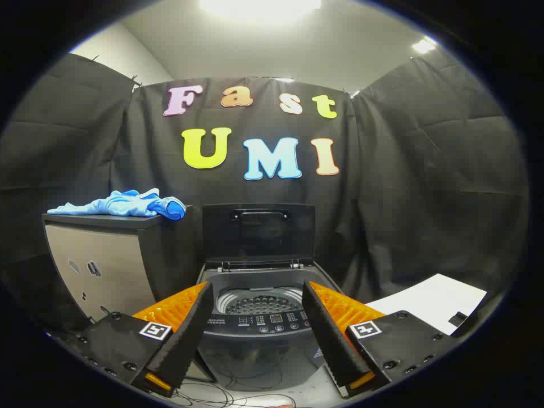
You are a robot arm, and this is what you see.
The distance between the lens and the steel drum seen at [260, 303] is 52.0 cm.
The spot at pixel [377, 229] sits 98.0 cm from the camera.
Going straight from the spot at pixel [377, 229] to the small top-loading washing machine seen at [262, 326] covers 94.5 cm.
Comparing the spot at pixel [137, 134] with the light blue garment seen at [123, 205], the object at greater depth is the spot at pixel [137, 134].
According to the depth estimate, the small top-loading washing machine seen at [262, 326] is 31.2 cm from the camera.
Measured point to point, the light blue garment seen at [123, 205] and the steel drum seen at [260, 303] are 51.1 cm apart.
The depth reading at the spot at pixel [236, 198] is 110.4 cm.
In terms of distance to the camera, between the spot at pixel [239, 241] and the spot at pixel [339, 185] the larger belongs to the spot at pixel [339, 185].
